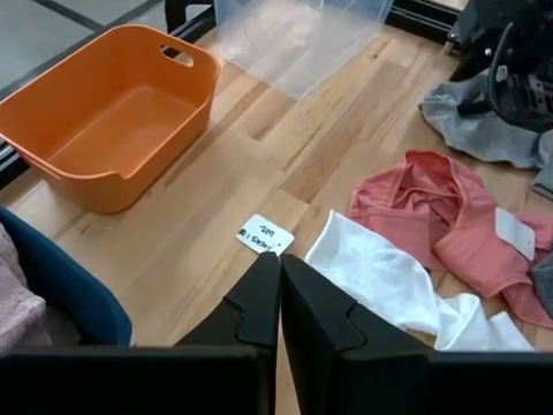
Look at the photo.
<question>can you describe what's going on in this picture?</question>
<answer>a few pieces of fabric in white, pinkish red and grey are lying crumpled on the right side, with a white tag with handwriting on it near the middle. there's an empty orange bin at the upper left, a clear plastic container at the top and a dark blue bin with fabric in it at the left edge. black gripper fingers reach in from the bottom.</answer>
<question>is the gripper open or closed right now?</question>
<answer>it looks closed, with the two black fingers pressed together at the tips.</answer>
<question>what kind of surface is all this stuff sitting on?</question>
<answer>a light wooden tabletop</answer>
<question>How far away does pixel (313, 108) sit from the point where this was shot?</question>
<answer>48.5 cm.</answer>
